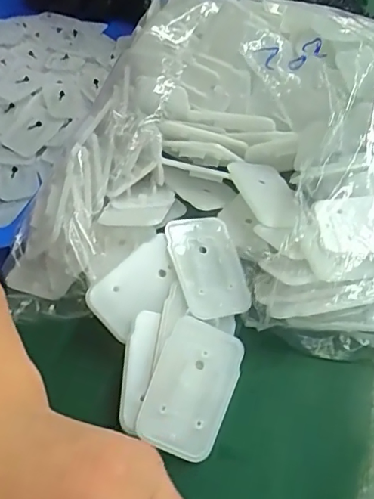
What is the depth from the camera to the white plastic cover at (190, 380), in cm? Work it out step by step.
Edges: (214, 326), (165, 452)
Real span parallel to the image plane: about 7.3 cm
Span in pixels = sqrt((214 - 165)^2 + (452 - 326)^2) = 135 px
Focal length: about 510 px
Distance from the camera = focal length * real span / span in pixels = 510 * 7.3 / 135 = 27.6 cm
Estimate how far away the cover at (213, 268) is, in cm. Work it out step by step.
Edges: (191, 218), (224, 317)
Real span parallel to the image plane: about 6.6 cm
Span in pixels = sqrt((224 - 191)^2 + (317 - 218)^2) = 104 px
Distance from the camera = focal length * real span / span in pixels = 510 * 6.6 / 104 = 32.4 cm
